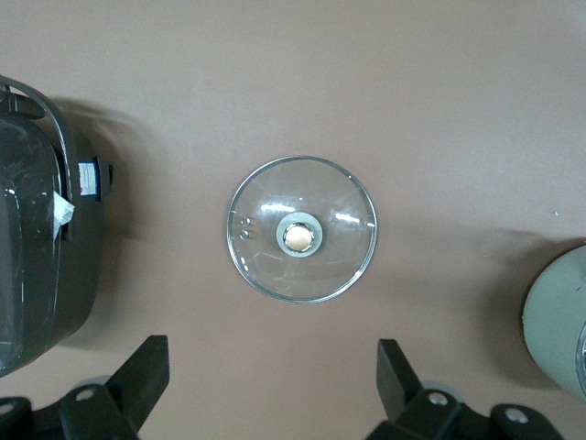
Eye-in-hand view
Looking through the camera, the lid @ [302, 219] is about 53.5cm away.
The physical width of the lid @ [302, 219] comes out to 24.2cm.
